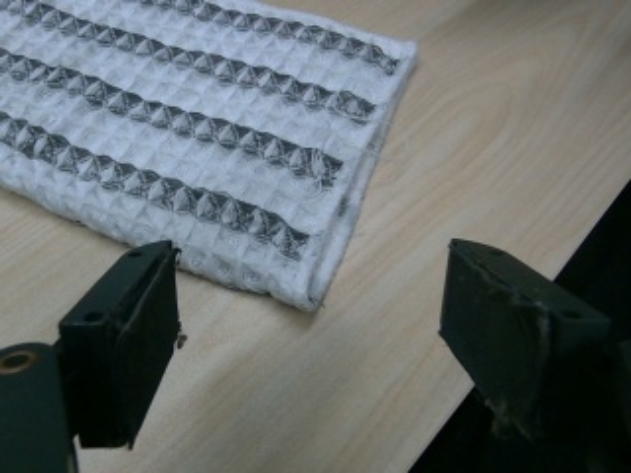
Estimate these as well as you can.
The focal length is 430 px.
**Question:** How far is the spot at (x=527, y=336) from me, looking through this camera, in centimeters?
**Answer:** 7.3

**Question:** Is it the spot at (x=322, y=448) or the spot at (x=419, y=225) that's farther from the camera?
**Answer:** spot at (x=419, y=225)

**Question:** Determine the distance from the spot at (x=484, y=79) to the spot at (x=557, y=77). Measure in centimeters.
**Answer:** 3.5

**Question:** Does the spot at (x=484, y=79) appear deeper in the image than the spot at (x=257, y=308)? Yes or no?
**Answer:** Yes.

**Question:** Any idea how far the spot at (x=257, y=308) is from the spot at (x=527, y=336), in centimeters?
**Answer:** 8.5

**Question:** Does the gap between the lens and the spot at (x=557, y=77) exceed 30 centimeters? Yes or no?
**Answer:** No.

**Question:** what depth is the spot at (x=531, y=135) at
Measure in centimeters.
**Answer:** 18.8

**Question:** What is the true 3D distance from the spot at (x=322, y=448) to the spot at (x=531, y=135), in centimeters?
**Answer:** 15.1

